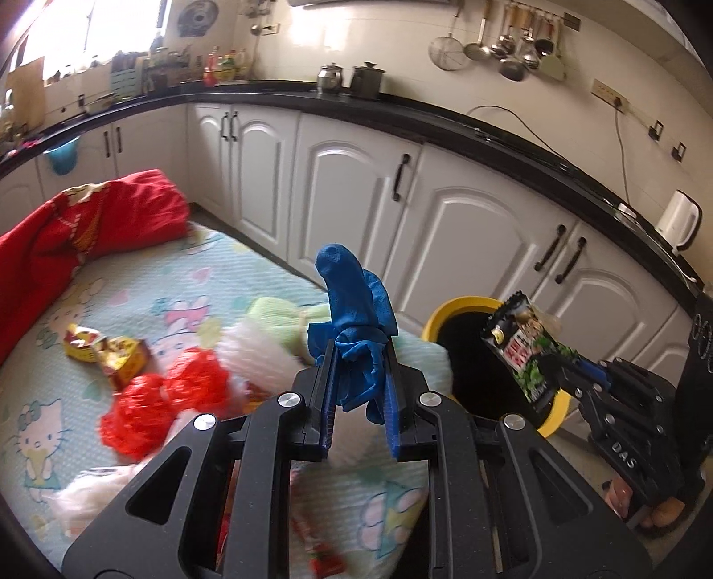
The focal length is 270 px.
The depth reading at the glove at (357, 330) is 12.1 centimeters.
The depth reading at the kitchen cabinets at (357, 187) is 72.3 centimeters.
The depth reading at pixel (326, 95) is 77.8 centimeters.
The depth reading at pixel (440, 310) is 40.8 centimeters.
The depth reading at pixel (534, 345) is 15.5 centimeters.
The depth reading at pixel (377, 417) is 11.8 centimeters.
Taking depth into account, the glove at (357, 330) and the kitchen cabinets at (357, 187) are 66.6 centimeters apart.
